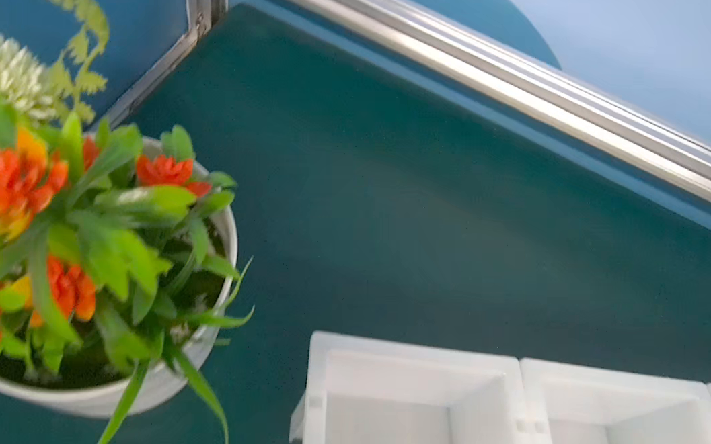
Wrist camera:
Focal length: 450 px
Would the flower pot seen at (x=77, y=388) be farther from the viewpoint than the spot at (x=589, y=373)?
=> No
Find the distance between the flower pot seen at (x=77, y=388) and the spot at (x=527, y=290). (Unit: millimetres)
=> The distance is about 326mm.
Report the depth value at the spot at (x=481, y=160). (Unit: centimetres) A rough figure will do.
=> It's 44cm away.
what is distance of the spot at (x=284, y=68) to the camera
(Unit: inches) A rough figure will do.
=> About 17in.
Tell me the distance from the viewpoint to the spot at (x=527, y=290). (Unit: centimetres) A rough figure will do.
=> About 38cm.
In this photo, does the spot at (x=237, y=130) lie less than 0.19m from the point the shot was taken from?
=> No
